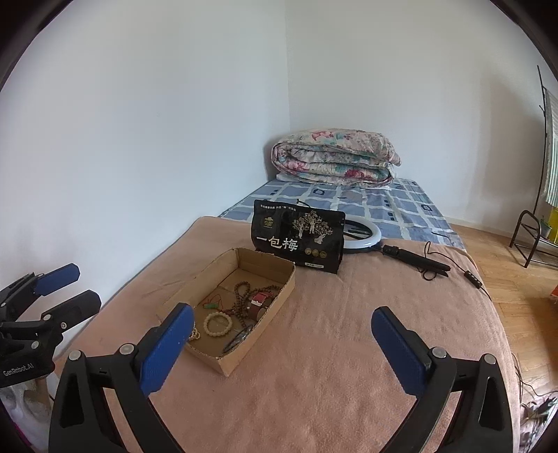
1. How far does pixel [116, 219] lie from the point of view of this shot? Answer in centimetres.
Approx. 44.0 centimetres
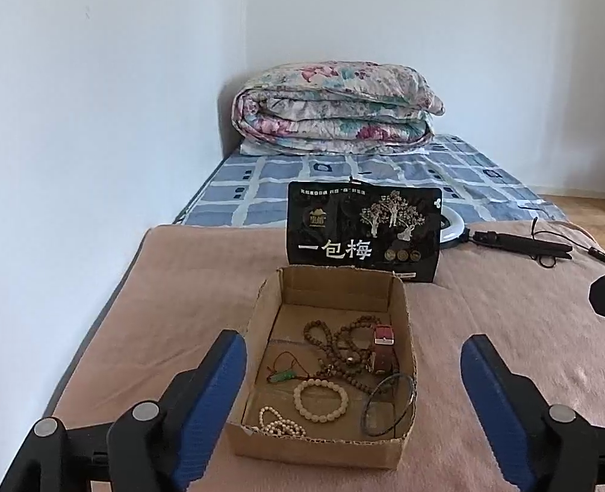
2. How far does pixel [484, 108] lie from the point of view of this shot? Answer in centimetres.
Approx. 162.3 centimetres
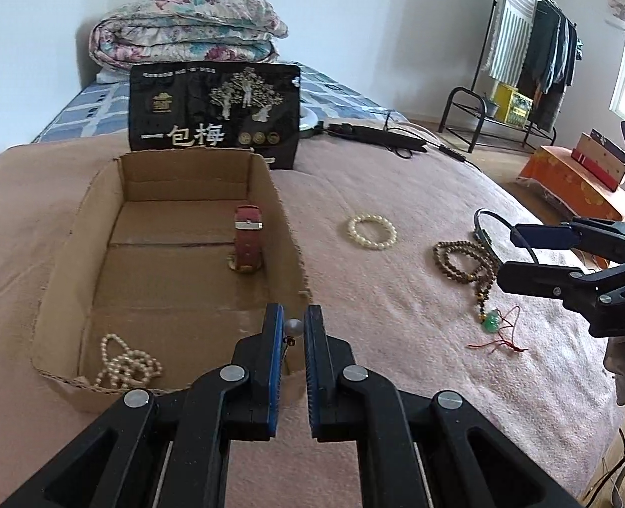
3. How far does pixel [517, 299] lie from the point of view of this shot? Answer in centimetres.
Approx. 31.5 centimetres
